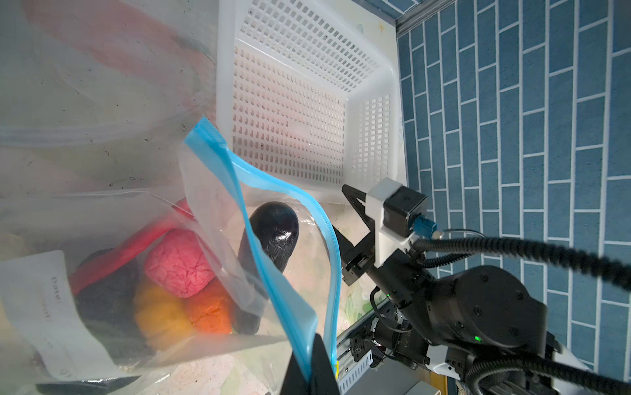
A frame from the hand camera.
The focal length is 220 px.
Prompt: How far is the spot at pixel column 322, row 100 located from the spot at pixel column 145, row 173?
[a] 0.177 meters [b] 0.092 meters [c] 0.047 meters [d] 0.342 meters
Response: [d] 0.342 meters

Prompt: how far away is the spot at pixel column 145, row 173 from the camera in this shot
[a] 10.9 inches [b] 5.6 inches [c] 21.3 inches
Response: [a] 10.9 inches

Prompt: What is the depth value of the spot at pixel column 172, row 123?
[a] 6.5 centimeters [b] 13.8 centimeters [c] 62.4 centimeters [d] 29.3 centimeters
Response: [d] 29.3 centimeters

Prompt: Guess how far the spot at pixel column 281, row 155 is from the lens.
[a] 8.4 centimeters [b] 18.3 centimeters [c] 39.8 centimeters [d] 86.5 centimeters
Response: [c] 39.8 centimeters

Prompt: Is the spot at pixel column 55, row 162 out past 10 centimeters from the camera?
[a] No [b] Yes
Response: [b] Yes

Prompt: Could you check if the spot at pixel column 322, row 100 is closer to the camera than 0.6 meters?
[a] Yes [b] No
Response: [a] Yes

